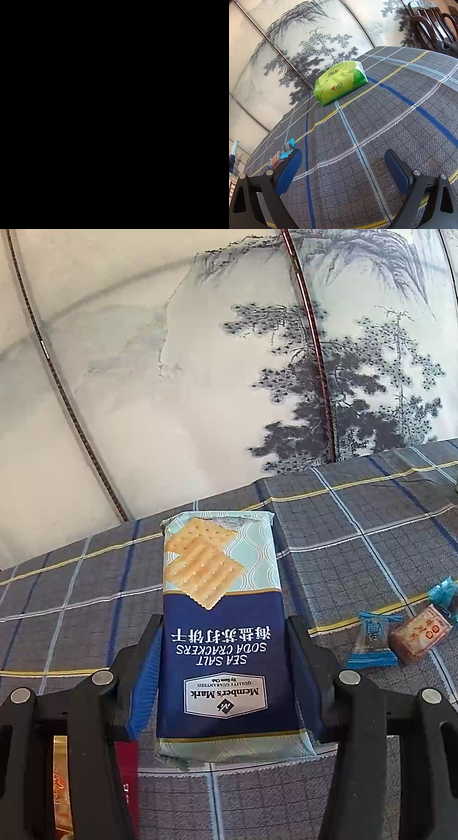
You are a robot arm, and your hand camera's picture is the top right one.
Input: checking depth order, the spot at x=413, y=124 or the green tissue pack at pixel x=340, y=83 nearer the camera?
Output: The spot at x=413, y=124.
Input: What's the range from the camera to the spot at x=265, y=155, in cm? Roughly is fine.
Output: About 36 cm.
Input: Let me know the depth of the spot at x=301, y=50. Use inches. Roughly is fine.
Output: About 20 in.
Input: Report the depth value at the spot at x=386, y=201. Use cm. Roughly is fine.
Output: About 8 cm.
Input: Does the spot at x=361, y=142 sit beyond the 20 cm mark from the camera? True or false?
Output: False.
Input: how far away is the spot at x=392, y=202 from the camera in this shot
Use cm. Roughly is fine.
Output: About 7 cm.
